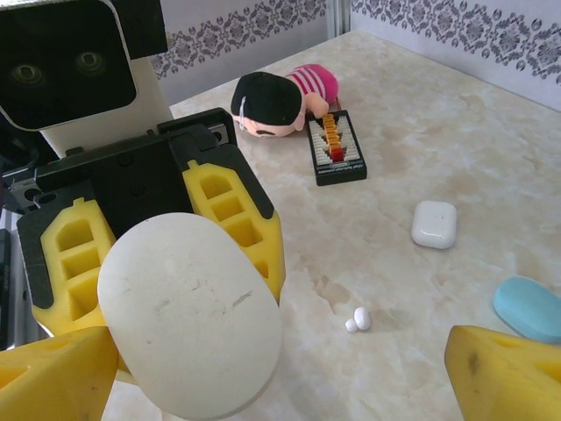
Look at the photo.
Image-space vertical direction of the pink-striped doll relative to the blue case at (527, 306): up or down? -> up
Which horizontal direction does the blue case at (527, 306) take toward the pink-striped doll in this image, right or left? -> left
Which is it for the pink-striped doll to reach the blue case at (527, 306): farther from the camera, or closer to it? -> closer
